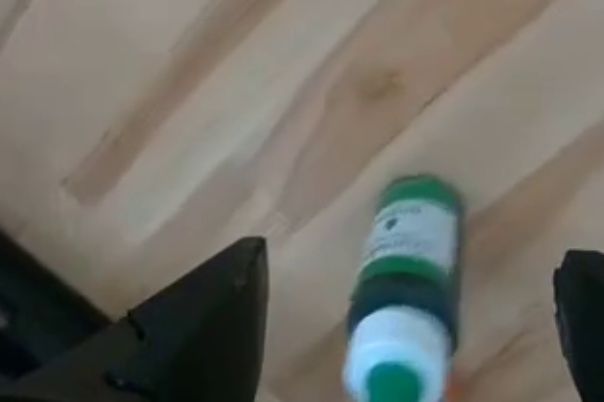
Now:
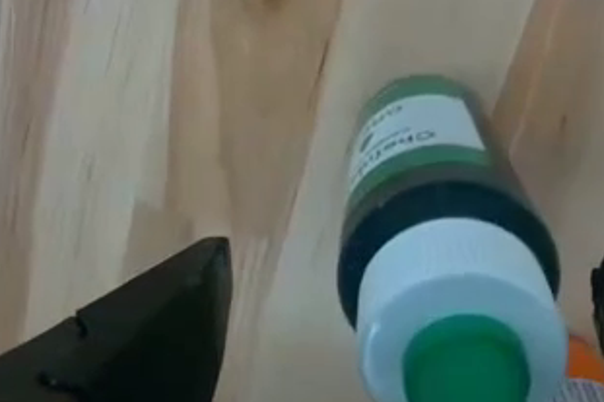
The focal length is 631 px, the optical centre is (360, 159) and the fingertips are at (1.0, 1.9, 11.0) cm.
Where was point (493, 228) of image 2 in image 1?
[431, 319]
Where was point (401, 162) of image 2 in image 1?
[405, 261]
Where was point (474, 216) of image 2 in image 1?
[425, 308]
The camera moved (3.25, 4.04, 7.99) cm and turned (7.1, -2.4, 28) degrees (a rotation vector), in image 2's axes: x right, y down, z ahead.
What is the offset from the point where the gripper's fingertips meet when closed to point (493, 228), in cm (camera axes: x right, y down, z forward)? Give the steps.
Same point in image 1: (431, 319)
Lens distortion: small
Without the rotation = (431, 319) rotated by (-7.1, 2.4, -28) degrees = (549, 342)
Shift in y = 342 − 228 = 114 px
Pixels from centre = 342 − 159 = 183 px
Depth = (focal length × move down − pixels from centre × move ahead) / shift = (631 × 4.04 − 183 × 7.99) / 114 = (2549.24 − 1462.17) / 114 = 1087.07 / 114 = 9.5 cm
Right of the camera = (x − centre x) × depth / focal length = (493 − 360) × 9.5 / 631 = 2.0 cm
Down from the camera = (y − centre y) × depth / focal length = (228 − 159) × 9.5 / 631 = 1.0 cm
From the fingertips = (right, down, depth) − fingertips = (2.0, 1.0, 9.5) − (1.0, 1.9, 11.0) = (1.0, -0.9, -1.5) cm
Between the fingers? maybe
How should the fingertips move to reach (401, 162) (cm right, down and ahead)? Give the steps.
Same point in image 1: (405, 261)
Lens distortion: small
Without the rotation = (405, 261) rotated by (-7.1, 2.4, -28) degrees = (495, 300)
Shift in y = 300 − 162 = 138 px
Pixels from centre = 300 − 159 = 141 px
Depth = (focal length × move down − pixels from centre × move ahead) / shift = (631 × 4.04 − 141 × 7.99) / 138 = (2549.24 − 1126.59) / 138 = 1422.65 / 138 = 10.3 cm
Right of the camera = (x − centre x) × depth / focal length = (401 − 360) × 10.3 / 631 = 0.7 cm
Down from the camera = (y − centre y) × depth / focal length = (162 − 159) × 10.3 / 631 = 0.0 cm
From the fingertips = (right, down, depth) − fingertips = (0.7, 0.0, 10.3) − (1.0, 1.9, 11.0) = (-0.3, -1.9, -0.7) cm
Between the fingers? no
